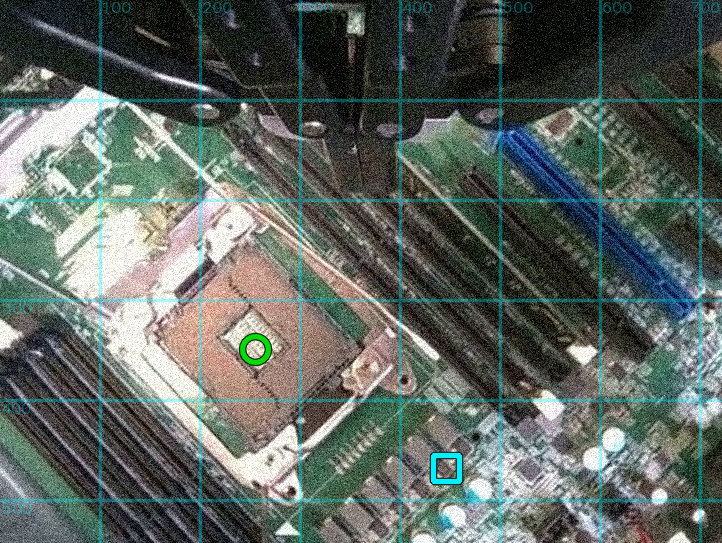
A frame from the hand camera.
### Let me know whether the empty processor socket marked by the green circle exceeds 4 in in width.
No.

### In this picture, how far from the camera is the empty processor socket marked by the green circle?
8.8 in.

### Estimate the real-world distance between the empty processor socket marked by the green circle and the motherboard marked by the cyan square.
3.1 in.

